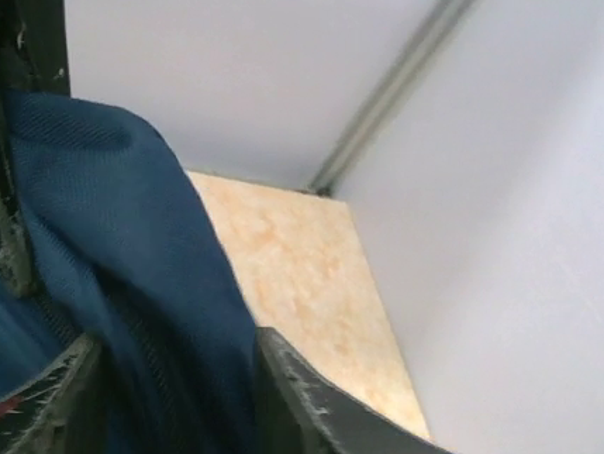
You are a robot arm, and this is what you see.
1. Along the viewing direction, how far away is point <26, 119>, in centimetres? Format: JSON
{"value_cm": 14.0}
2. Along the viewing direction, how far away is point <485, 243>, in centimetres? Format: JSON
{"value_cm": 71.3}
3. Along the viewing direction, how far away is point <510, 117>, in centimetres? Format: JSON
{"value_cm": 71.5}
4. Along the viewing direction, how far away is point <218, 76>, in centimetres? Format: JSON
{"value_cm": 79.4}
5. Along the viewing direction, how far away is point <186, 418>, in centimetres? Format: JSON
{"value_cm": 13.7}
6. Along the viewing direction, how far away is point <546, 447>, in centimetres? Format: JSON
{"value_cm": 60.9}
